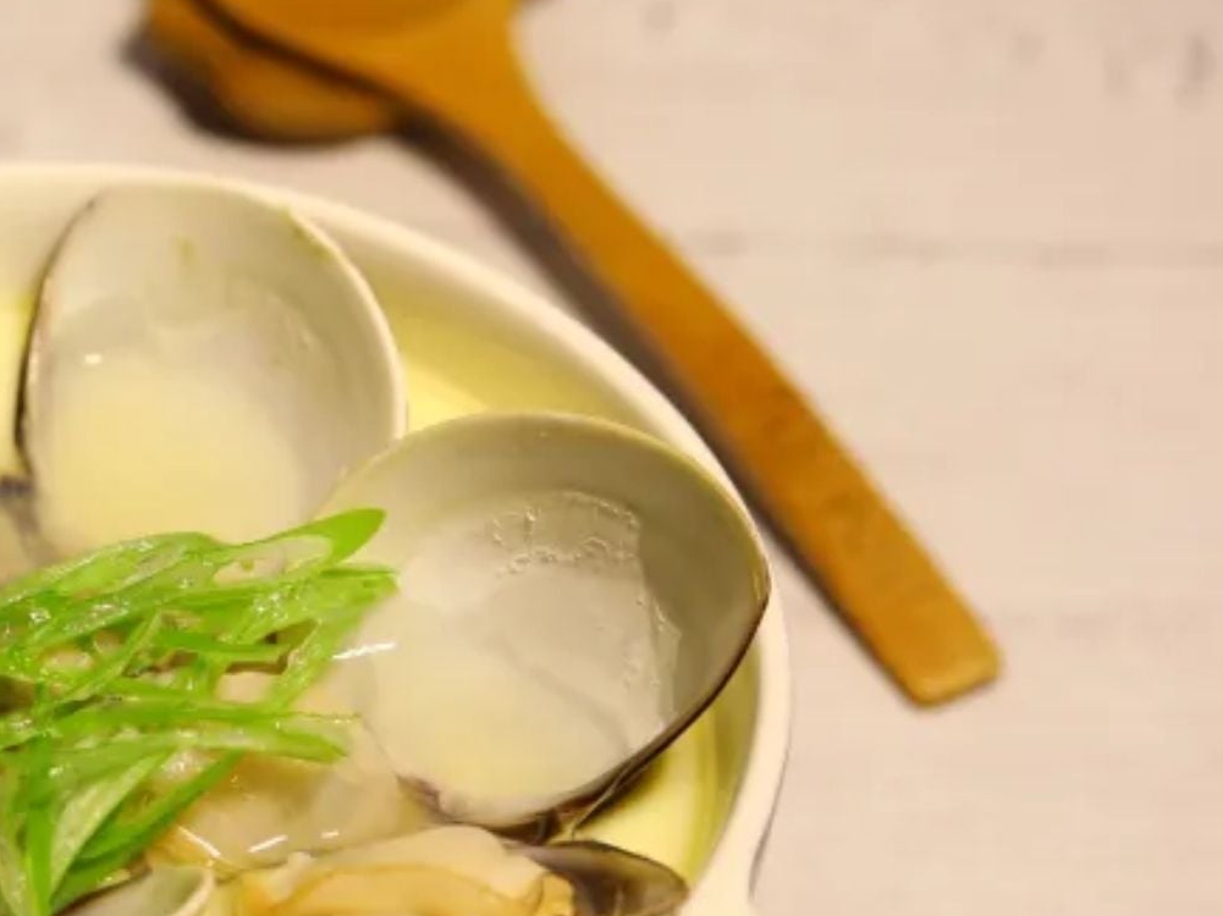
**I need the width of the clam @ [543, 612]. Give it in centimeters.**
3.4 cm.

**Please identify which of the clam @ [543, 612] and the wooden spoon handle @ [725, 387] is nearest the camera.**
The clam.

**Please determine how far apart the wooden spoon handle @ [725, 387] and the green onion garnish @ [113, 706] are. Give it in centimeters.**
10.8 cm.

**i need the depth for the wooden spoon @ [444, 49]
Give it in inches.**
14.4 in.

